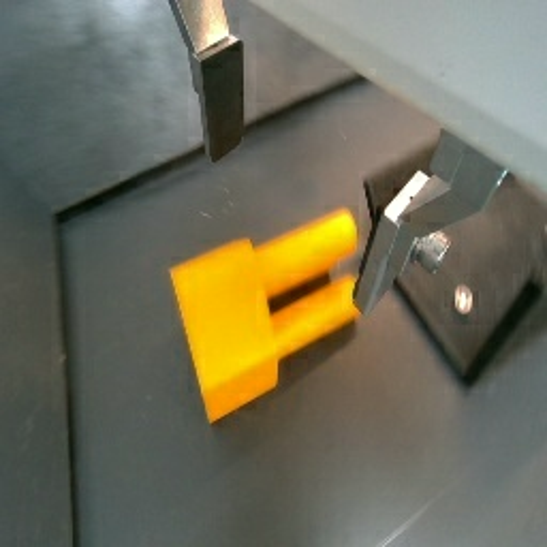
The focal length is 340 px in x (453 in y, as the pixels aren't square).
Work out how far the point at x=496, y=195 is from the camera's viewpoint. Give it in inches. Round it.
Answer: about 9 in
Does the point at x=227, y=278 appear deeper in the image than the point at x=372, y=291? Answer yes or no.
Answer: yes
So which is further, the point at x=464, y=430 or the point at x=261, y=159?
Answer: the point at x=261, y=159
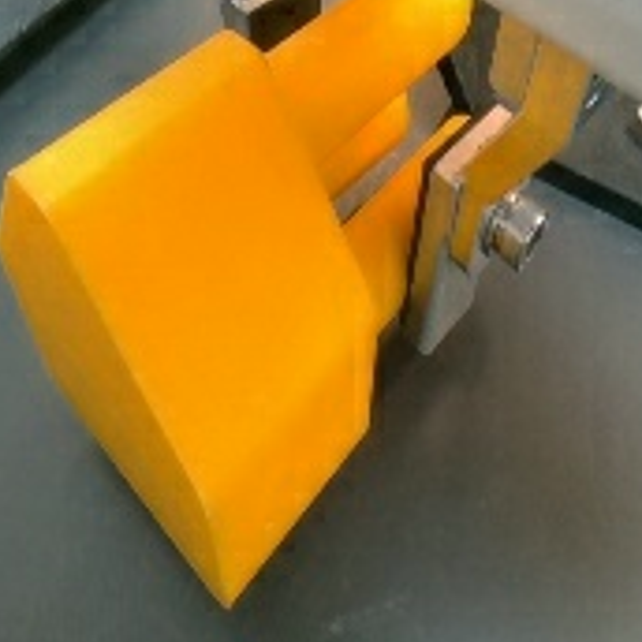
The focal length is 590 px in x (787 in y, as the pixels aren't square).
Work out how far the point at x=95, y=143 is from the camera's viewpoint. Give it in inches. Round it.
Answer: about 3 in
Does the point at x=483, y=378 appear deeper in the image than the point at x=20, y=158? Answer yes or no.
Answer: no
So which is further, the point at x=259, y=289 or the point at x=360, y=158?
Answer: the point at x=360, y=158
